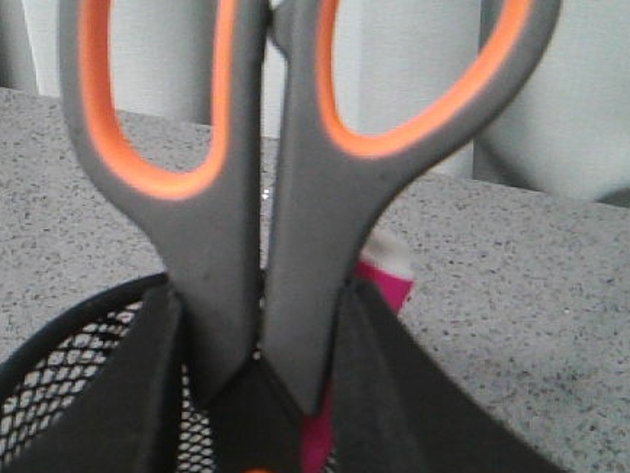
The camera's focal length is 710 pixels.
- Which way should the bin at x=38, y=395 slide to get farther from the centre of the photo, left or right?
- Left.
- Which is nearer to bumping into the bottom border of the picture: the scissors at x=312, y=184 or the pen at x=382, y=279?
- The pen.
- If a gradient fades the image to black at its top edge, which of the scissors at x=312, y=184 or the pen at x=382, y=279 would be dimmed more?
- The scissors.
